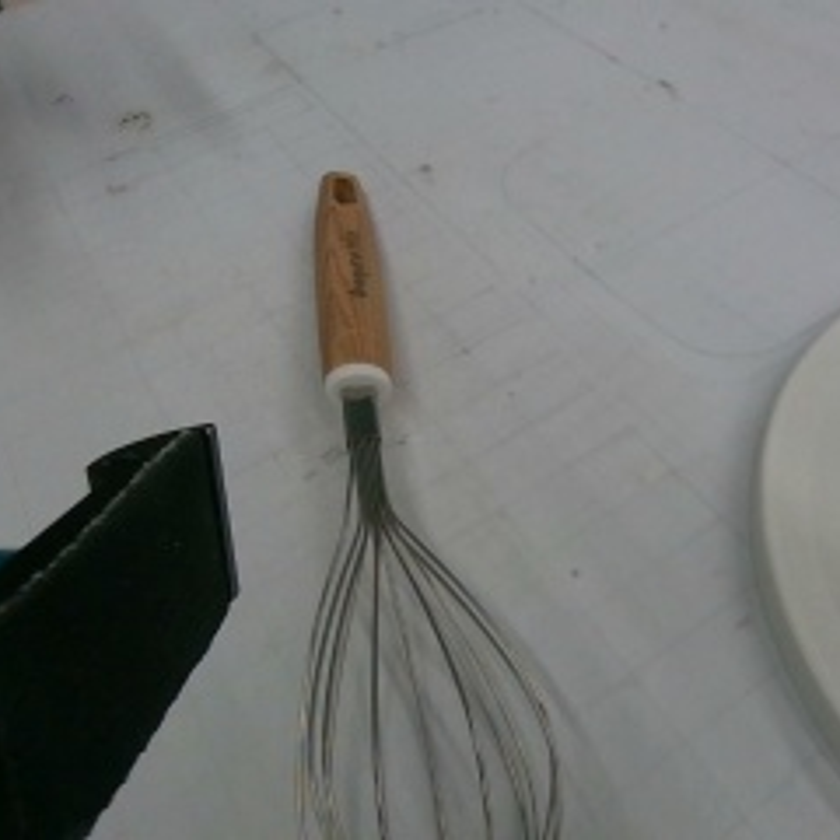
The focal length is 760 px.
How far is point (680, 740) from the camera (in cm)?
17.8
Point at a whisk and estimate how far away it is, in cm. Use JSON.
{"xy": [449, 768], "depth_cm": 17.9}
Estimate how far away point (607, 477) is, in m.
0.22
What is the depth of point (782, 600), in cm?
18.4
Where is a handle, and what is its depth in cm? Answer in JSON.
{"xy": [351, 271], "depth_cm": 25.7}
